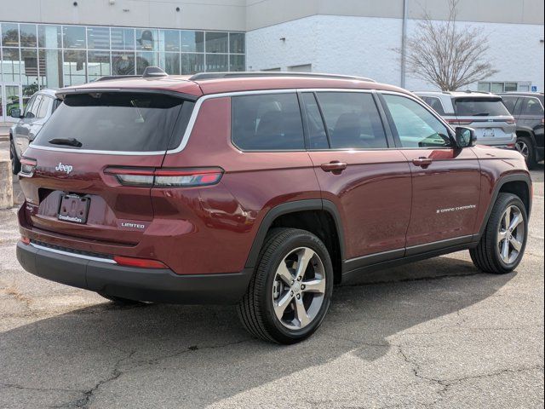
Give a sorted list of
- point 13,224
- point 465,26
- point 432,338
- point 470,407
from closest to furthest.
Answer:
point 470,407
point 432,338
point 13,224
point 465,26

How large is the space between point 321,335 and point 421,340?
69cm

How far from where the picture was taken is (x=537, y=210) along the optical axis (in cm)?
1107

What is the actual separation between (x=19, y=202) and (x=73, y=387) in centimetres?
743

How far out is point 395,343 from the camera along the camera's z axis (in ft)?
14.9

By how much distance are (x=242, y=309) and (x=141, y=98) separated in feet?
4.88

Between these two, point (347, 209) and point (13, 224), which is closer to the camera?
point (347, 209)

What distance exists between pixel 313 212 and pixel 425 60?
28016 millimetres

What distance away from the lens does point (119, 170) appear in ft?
13.1

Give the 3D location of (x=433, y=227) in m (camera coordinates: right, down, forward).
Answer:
(1.33, 0.19, 5.60)

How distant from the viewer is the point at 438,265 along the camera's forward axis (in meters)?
6.89

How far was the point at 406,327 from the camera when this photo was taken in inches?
192

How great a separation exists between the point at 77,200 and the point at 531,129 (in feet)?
49.6

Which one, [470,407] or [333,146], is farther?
[333,146]

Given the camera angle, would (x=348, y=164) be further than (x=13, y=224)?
No

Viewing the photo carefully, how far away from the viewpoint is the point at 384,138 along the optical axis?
5.29m

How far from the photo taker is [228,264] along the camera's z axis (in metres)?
4.11

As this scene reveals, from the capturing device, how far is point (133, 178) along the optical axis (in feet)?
13.0

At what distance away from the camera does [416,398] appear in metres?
3.70

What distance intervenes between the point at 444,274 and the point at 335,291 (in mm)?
1268

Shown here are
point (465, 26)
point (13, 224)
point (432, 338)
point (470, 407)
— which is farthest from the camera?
point (465, 26)

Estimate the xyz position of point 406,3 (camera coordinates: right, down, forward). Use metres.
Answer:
(6.42, -9.60, 32.47)

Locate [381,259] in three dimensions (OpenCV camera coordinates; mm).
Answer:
(838, 421, 5191)
